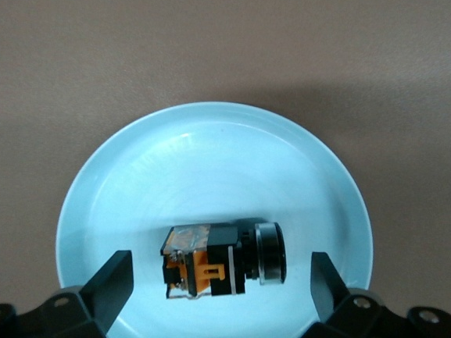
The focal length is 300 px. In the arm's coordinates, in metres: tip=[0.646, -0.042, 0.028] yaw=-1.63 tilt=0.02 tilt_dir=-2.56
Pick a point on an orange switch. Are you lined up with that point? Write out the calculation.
Orange switch: at (220, 260)
Spot straight below the gripper: (221, 268)
Offset right in the picture ≈ 0.000 m
Offset up in the picture ≈ 0.007 m
Picture right, in the arm's axes = (cos(yaw), sin(yaw)) = (cos(-1.63), sin(-1.63)) = (-0.059, -0.998)
Picture up, in the arm's axes = (-sin(yaw), cos(yaw)) = (0.998, -0.059)
Move = offset right × picture right + offset up × picture up = 0.000 × (-0.059, -0.998) + 0.007 × (0.998, -0.059) = (0.007, 0.000) m
Target = tip + move = (0.646, -0.042) + (0.007, 0.000) = (0.653, -0.042) m
Distance to move = √(0.007² + 0.000²) = 0.007 m
Lined up (within 0.02 m)? 0.007 < 0.02, so yes
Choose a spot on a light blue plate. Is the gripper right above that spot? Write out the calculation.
Light blue plate: at (215, 159)
Spot straight below the gripper: (221, 268)
Offset right in the picture ≈ -0.003 m
Offset up in the picture ≈ 0.057 m
Picture right, in the arm's axes = (cos(yaw), sin(yaw)) = (cos(-1.63), sin(-1.63)) = (-0.059, -0.998)
Picture up, in the arm's axes = (-sin(yaw), cos(yaw)) = (0.998, -0.059)
Move = offset right × picture right + offset up × picture up = -0.003 × (-0.059, -0.998) + 0.057 × (0.998, -0.059) = (0.057, 0.000) m
Target = tip + move = (0.646, -0.042) + (0.057, 0.000) = (0.703, -0.042) m
Distance to move = √(0.057² + 0.000²) = 0.057 m
Lined up (within 0.02 m)? 0.057 ≥ 0.02, so no
